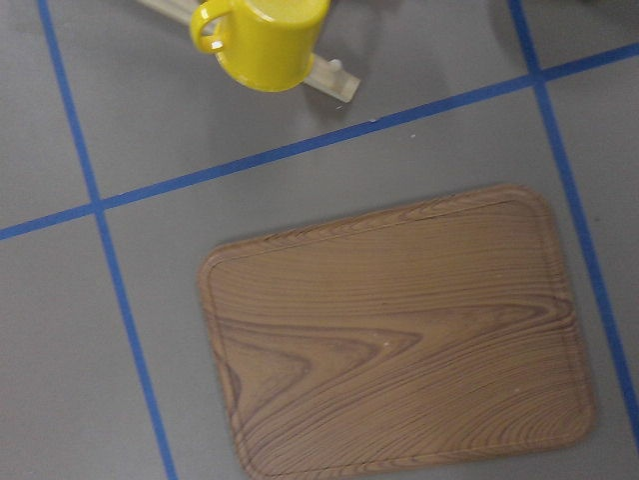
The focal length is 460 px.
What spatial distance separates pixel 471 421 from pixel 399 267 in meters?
0.14

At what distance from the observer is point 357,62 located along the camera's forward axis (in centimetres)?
39.4

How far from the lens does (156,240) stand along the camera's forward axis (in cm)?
43.1

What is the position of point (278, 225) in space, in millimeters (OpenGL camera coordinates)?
(-37, 15, -411)

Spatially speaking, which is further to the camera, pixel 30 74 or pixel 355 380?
pixel 30 74

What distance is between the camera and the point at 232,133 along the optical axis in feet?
1.36

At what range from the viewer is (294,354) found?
1.319 ft

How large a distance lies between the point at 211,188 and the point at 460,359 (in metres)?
0.26

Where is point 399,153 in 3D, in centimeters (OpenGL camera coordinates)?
(6.8, 7.5, -39.4)

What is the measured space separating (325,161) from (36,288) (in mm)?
307

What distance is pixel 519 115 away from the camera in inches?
14.93

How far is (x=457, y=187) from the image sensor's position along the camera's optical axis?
15.27 inches

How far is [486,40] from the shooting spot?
0.38 m

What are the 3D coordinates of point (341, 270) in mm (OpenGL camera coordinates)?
(19, -24, -392)

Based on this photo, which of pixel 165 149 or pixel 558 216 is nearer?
pixel 558 216

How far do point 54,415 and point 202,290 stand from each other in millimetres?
199

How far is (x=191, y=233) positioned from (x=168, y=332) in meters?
0.10

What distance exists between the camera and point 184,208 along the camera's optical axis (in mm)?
425

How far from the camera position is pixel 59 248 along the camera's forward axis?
1.459 feet

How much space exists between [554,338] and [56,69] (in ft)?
1.65

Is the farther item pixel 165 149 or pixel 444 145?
pixel 165 149
